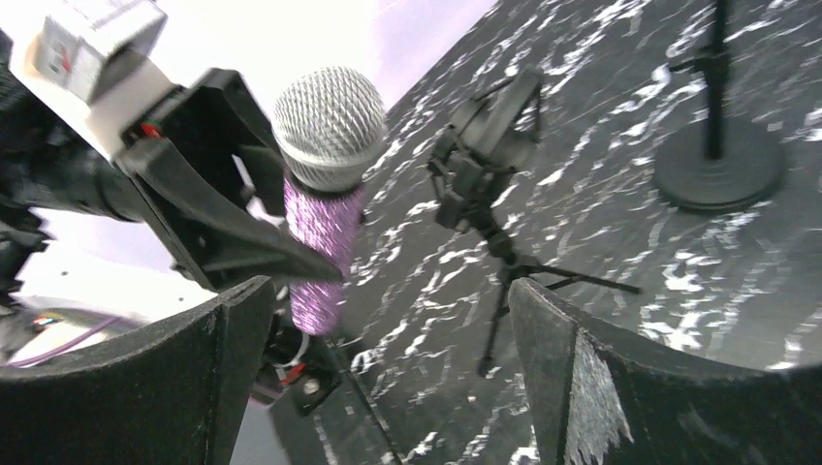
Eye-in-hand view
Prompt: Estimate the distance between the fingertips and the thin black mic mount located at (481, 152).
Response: 7.6 cm, roughly.

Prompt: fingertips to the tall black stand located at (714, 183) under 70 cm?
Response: Yes

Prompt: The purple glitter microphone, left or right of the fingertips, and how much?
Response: Something like 2.5 cm left.

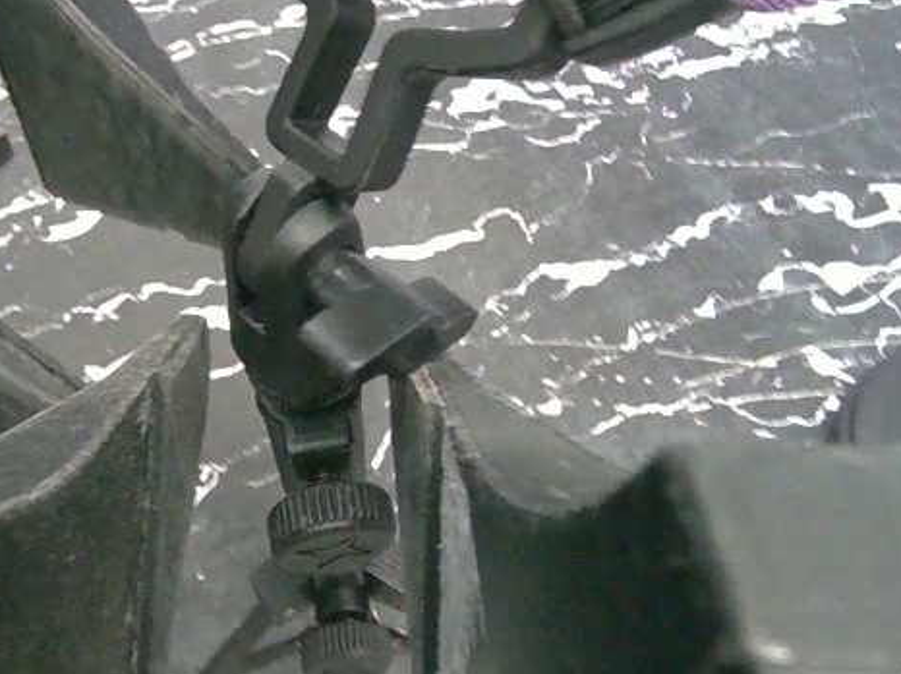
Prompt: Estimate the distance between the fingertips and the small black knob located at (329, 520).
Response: 5.7 cm, roughly.

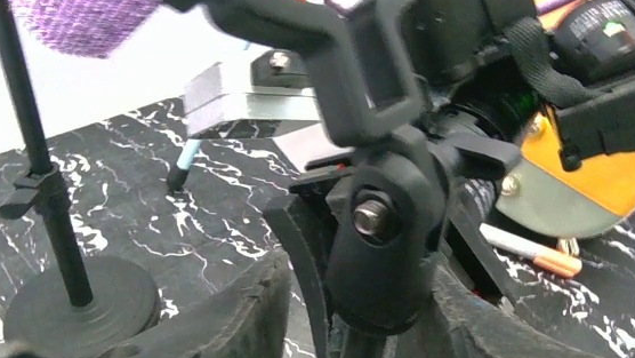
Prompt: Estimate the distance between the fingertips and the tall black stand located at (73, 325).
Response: 31.4 cm, roughly.

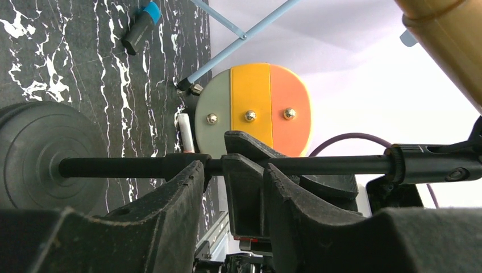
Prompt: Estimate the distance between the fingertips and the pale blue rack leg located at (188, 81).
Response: 35.6 cm, roughly.

